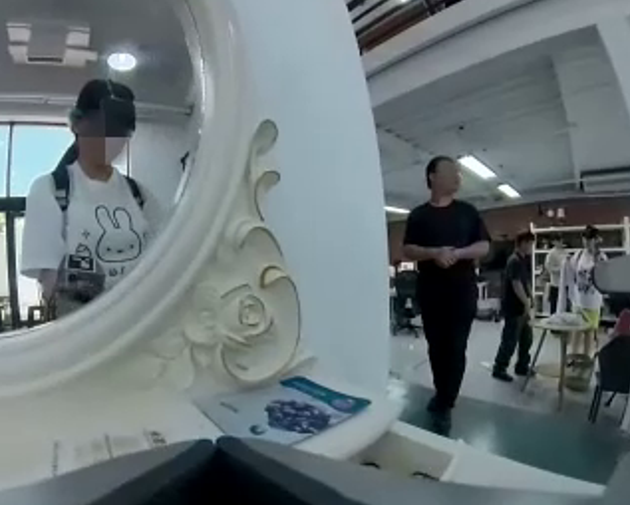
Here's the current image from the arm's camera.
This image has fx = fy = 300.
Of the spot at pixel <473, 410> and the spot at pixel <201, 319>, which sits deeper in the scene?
The spot at pixel <473, 410>
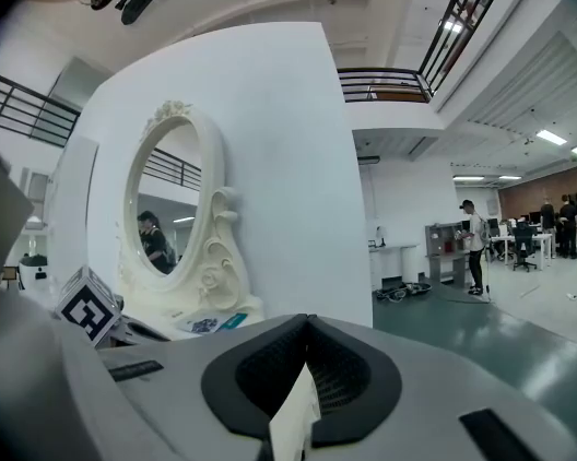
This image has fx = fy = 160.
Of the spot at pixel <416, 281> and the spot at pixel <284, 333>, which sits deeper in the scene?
The spot at pixel <416, 281>
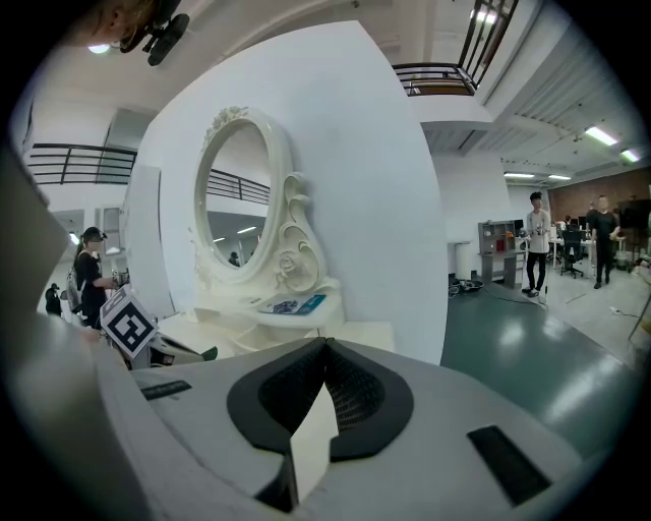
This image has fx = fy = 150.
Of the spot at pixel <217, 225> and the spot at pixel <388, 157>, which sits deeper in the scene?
The spot at pixel <217, 225>
